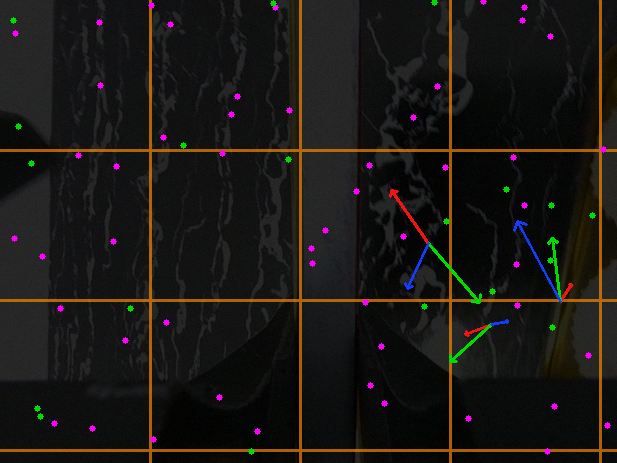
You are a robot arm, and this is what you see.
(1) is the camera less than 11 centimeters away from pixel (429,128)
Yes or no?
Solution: no
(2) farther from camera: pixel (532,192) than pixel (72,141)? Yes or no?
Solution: no
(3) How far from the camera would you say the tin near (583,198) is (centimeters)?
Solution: 20.5 centimeters
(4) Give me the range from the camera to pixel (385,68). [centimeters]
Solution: 28.5 centimeters
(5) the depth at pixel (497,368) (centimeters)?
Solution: 24.6 centimeters
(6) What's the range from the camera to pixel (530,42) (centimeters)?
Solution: 23.1 centimeters
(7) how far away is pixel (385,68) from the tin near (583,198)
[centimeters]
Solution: 14.5 centimeters
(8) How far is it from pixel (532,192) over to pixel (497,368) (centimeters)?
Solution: 10.1 centimeters
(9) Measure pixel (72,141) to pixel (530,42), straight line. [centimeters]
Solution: 51.7 centimeters
